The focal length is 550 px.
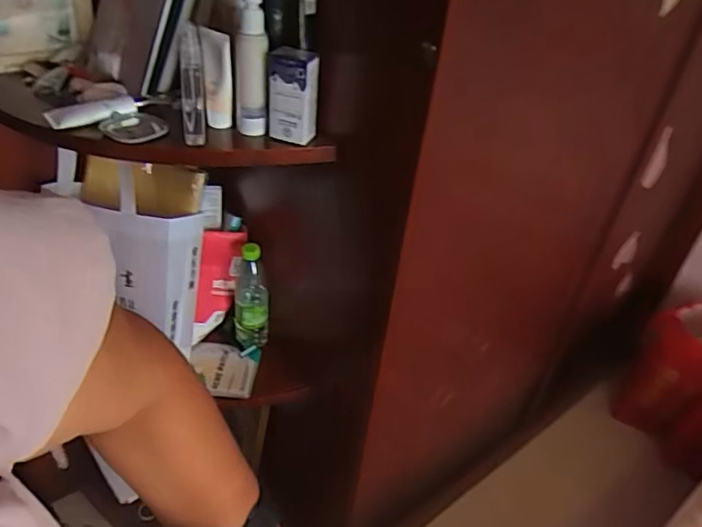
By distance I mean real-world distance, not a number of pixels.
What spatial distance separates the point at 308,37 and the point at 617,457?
1696 millimetres

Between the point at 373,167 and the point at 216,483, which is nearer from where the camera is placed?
the point at 216,483

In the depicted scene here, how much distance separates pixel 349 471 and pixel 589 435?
43.08 inches

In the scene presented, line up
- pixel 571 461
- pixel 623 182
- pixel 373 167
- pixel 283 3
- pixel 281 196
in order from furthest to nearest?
pixel 571 461
pixel 623 182
pixel 281 196
pixel 373 167
pixel 283 3

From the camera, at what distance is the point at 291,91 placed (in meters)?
0.68

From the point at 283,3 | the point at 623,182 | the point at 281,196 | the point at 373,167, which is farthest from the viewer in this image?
the point at 623,182

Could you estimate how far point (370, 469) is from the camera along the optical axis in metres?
1.10

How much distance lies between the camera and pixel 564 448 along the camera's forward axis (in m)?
1.86

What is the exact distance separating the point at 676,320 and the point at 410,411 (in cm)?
95.8

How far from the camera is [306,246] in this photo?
3.461ft

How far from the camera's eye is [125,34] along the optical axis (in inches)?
31.74

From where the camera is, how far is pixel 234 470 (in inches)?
15.57

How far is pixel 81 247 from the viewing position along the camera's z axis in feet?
0.67

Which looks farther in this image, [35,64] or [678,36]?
[678,36]

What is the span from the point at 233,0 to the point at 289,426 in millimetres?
800

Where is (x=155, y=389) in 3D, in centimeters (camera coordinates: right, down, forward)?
(-12.9, 8.4, 36.4)

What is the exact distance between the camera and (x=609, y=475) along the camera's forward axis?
1.79 metres

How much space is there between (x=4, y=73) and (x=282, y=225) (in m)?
0.49

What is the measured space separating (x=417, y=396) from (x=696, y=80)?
2.749ft

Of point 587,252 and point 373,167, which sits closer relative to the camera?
point 373,167

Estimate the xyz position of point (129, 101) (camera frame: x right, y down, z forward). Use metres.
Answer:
(-0.295, -0.216, 0.732)

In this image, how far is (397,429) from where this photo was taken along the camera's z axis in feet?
3.53

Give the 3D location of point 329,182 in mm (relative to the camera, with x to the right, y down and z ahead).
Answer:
(-37, -141, 956)
